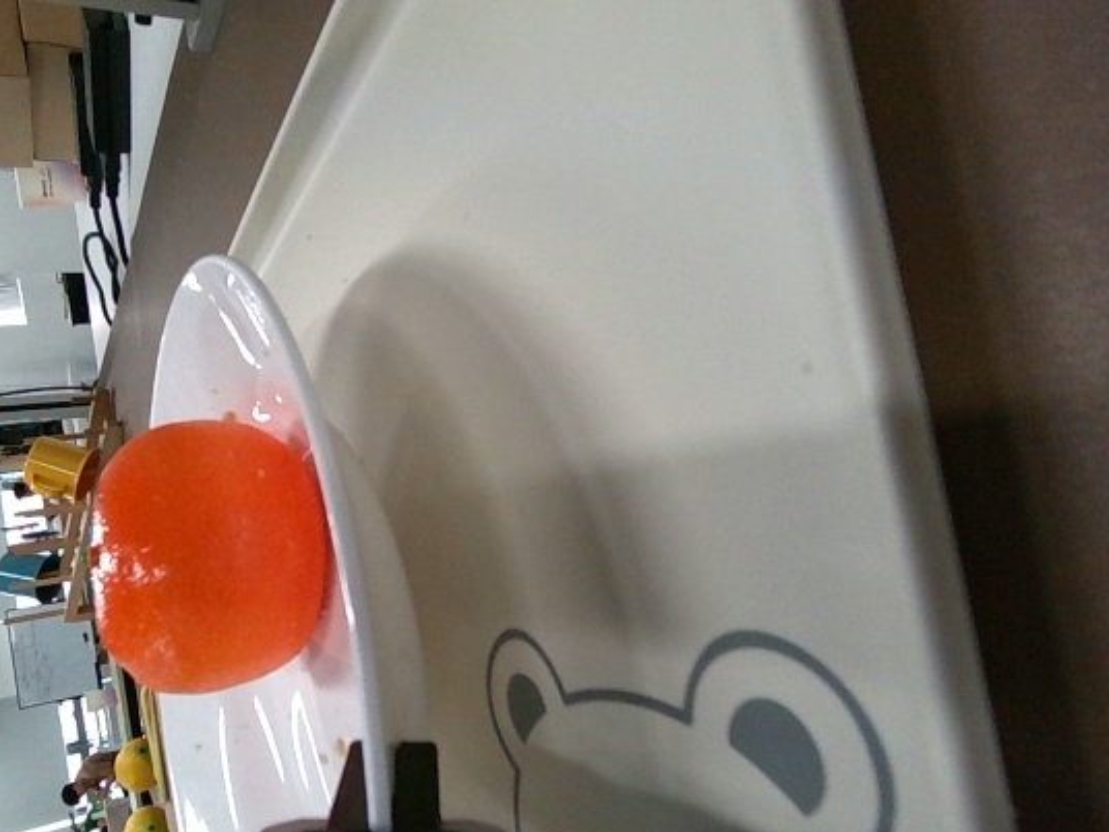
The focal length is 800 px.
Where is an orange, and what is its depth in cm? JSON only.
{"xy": [210, 526], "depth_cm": 19.4}
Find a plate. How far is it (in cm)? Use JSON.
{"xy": [255, 750], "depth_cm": 27.1}
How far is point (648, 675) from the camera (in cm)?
13.7
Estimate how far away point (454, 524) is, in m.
0.20
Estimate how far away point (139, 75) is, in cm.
58.6
